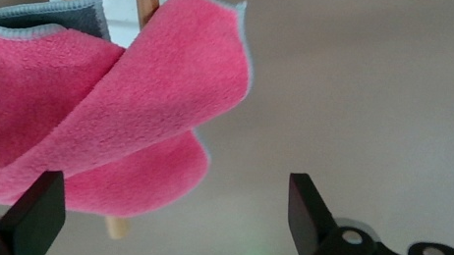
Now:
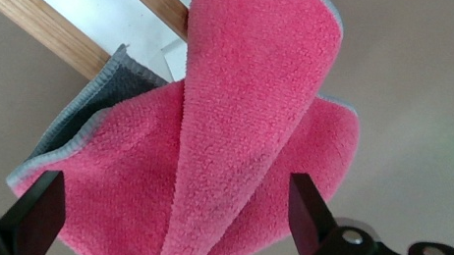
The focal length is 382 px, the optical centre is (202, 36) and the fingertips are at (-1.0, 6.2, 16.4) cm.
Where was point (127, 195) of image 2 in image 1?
[18, 100]
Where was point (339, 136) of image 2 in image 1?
[189, 170]
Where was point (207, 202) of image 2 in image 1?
[84, 142]
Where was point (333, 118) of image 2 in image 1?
[193, 154]
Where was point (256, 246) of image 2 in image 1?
[81, 206]
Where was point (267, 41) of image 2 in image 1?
[198, 65]
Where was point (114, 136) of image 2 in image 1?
[55, 49]
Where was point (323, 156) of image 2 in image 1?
[170, 175]
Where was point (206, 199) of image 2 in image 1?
[85, 139]
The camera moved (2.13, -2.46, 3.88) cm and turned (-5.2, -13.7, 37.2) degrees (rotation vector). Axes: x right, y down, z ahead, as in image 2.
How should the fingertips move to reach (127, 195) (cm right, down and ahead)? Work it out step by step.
In image 1: (18, 100)
Lens distortion: small
Without the rotation = (18, 100) rotated by (5.2, 13.7, -37.2) degrees = (175, 126)
Parallax in y = 126 − 195 = -69 px
Pixels from centre = 126 − 36 = 90 px
Depth = (focal length × move down − pixels from centre × move ahead) ÷ parallax = (382 × (-2.46) − 90 × 3.88) ÷ (-69) = (-939.72 − 349.2) ÷ (-69) = -1288.92 ÷ (-69) = 18.7 cm
Right of the camera = (x − centre x) × depth ÷ focal length = (127 − 202) × 18.7 ÷ 382 = -3.7 cm
Down from the camera = (y − centre y) × depth ÷ focal length = (195 − 36) × 18.7 ÷ 382 = 7.8 cm
From the fingertips = (right, down, depth) − fingertips = (-3.7, 7.8, 18.7) − (-1.0, 6.2, 16.4) = (-2.7, 1.6, 2.3) cm
Between the fingers? no
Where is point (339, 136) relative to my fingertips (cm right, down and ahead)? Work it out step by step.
In image 1: (189, 170)
Lens distortion: small
Without the rotation = (189, 170) rotated by (5.2, 13.7, -37.2) degrees = (350, 91)
Parallax in y = 91 − 136 = -45 px
Pixels from centre = 91 − 36 = 55 px
Depth = (focal length × move down − pixels from centre × move ahead) ÷ parallax = (382 × (-2.46) − 55 × 3.88) ÷ (-45) = (-939.72 − 213.4) ÷ (-45) = -1153.12 ÷ (-45) = 25.6 cm
Right of the camera = (x − centre x) × depth ÷ focal length = (339 − 202) × 25.6 ÷ 382 = 9.2 cm
Down from the camera = (y − centre y) × depth ÷ focal length = (136 − 36) × 25.6 ÷ 382 = 6.7 cm
From the fingertips = (right, down, depth) − fingertips = (9.2, 6.7, 25.6) − (-1.0, 6.2, 16.4) = (10.2, 0.5, 9.2) cm
Between the fingers? no
